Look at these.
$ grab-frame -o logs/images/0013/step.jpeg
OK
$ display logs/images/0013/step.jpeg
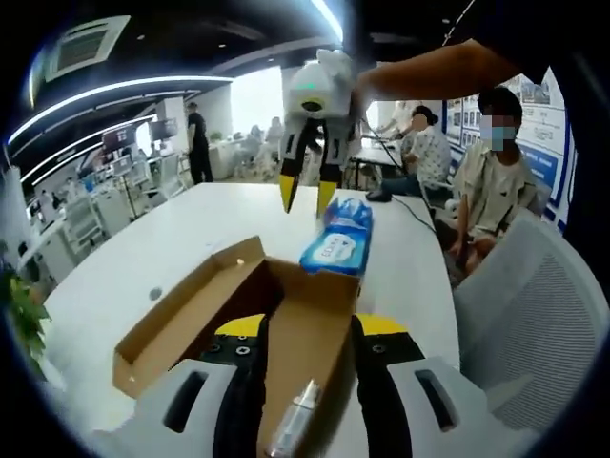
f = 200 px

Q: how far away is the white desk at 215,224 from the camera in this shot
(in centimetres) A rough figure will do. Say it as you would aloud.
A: sixty-one centimetres
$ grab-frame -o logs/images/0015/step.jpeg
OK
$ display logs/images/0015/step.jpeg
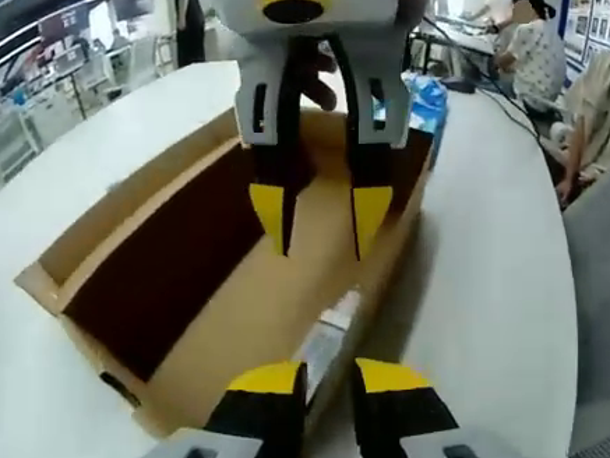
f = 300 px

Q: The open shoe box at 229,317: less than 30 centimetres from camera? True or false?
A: true
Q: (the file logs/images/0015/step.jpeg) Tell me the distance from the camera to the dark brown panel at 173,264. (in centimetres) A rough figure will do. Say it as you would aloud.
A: twenty-two centimetres
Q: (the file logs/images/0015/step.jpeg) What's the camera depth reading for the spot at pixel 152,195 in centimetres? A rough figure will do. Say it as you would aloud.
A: thirty-three centimetres
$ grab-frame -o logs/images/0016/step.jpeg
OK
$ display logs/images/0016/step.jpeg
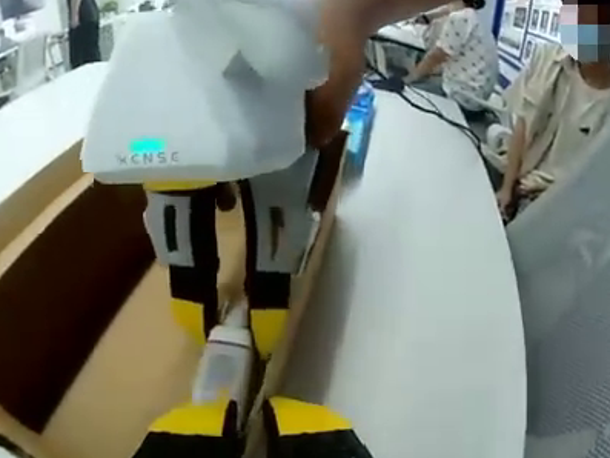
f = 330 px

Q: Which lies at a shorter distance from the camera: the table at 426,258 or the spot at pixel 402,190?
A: the table at 426,258
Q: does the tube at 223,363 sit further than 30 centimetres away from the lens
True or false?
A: false
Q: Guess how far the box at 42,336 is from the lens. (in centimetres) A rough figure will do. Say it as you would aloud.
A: fourteen centimetres
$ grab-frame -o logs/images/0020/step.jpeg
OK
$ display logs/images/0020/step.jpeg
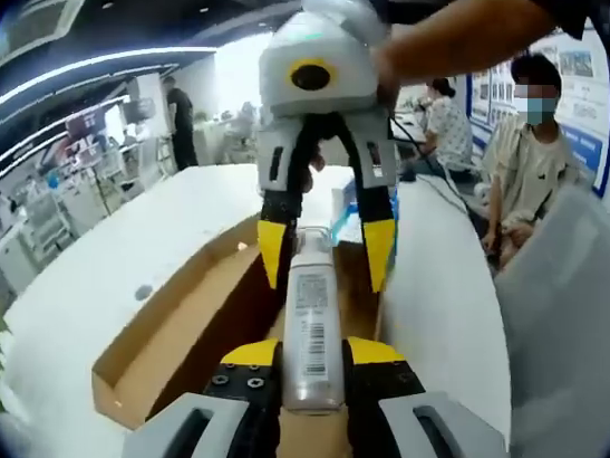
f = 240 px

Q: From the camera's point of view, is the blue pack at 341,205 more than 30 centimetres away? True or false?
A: true
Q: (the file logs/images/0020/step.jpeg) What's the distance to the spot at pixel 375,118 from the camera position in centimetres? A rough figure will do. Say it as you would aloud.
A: fifteen centimetres
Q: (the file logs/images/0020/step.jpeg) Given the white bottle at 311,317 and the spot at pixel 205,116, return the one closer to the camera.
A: the white bottle at 311,317
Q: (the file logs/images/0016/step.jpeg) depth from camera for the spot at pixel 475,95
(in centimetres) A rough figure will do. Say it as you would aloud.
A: one hundred forty-one centimetres
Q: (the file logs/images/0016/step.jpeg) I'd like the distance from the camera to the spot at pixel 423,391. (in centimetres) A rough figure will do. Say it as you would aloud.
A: twenty centimetres
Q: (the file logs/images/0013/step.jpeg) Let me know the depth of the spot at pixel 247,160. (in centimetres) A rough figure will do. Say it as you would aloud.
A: three hundred ninety-one centimetres
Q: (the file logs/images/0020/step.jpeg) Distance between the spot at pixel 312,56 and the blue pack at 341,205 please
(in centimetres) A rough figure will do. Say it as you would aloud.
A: forty-two centimetres
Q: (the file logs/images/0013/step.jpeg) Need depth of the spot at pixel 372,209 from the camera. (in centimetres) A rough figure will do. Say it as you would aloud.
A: sixty-five centimetres
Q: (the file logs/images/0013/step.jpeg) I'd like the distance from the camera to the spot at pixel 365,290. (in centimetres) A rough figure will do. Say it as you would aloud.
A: thirty-six centimetres
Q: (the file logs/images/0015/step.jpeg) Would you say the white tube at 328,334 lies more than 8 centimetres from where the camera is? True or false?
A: true
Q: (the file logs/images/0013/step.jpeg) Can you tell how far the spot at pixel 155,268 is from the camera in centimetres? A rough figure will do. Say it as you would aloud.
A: forty-one centimetres
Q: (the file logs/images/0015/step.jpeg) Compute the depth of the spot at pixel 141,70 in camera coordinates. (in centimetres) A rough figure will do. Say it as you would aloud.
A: one hundred eighty-eight centimetres
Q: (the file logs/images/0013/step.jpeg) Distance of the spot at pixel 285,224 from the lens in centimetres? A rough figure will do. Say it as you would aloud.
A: fifty-nine centimetres
